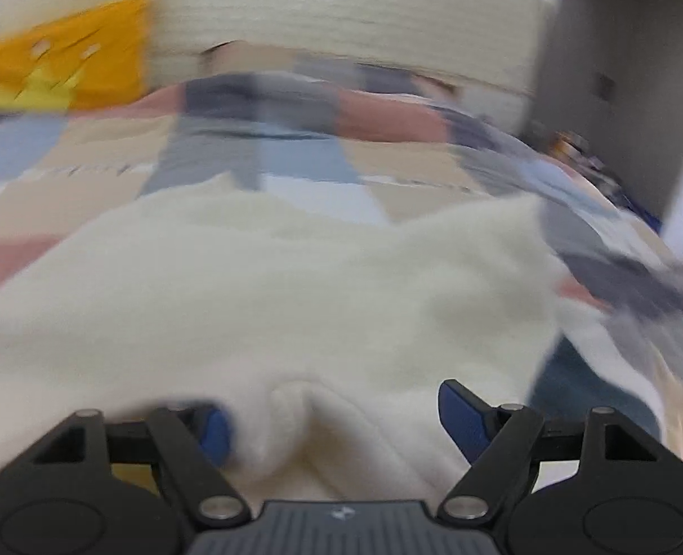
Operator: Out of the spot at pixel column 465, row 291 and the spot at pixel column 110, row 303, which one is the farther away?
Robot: The spot at pixel column 465, row 291
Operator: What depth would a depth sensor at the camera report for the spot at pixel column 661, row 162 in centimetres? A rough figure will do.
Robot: 105 cm
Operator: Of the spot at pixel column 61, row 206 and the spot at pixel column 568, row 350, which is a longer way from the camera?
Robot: The spot at pixel column 61, row 206
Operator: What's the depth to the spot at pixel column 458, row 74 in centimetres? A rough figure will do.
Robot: 110 cm
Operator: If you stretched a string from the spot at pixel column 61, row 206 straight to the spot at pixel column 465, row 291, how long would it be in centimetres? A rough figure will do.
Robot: 45 cm
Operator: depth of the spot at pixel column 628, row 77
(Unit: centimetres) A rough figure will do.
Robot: 114 cm
